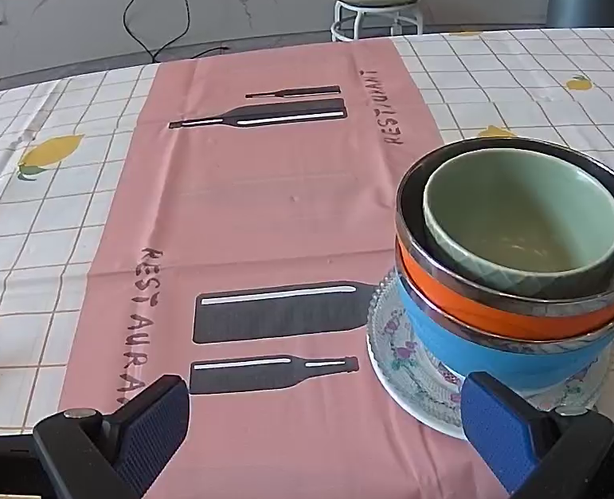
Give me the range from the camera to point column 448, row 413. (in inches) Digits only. 11.6
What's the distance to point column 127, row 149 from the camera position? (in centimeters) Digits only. 55.0
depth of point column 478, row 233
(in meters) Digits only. 0.295
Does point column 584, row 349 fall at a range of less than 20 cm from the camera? no
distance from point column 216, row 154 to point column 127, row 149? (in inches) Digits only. 3.7
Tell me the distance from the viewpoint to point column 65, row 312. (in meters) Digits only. 0.390
